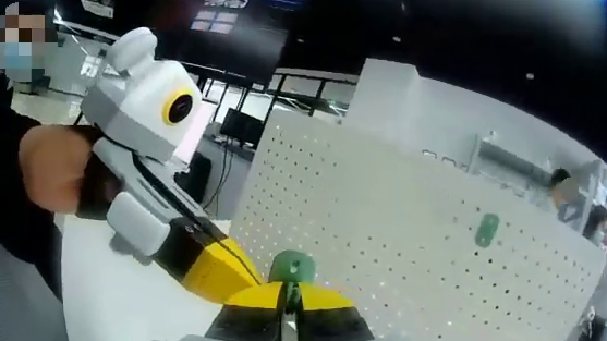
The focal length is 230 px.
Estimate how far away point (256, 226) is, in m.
0.465
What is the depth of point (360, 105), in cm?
274.7
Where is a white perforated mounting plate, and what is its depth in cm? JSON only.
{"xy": [387, 218], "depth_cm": 30.0}
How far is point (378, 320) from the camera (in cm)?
27.6
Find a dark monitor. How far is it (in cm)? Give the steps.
Pixel: (240, 125)
Opposite edges: (237, 140), (248, 115)
Span in the image = sqrt((248 - 237)**2 + (140 - 115)**2) = 27 px
Real span ~ 33.6 cm
Depth = focal length * real span / span in the image = 230 * 33.6 / 27 = 286.2 cm
